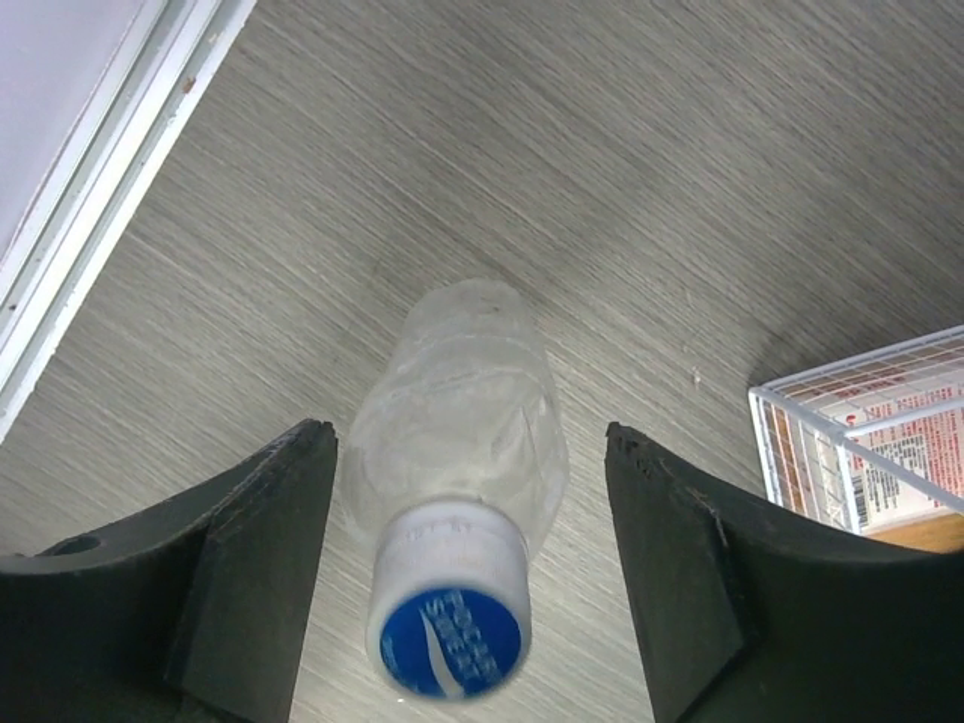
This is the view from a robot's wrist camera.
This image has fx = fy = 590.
**Question:** Looking from the bottom of the picture upward, is the bottle near (457, 458) seen later than the blue-topped round plastic cap near (449, 643)?
**Answer:** yes

**Question:** If a gradient fades the image to black at its top edge, which of the blue-topped round plastic cap near (449, 643) or the bottle near (457, 458) would be dimmed more?
**Answer:** the bottle

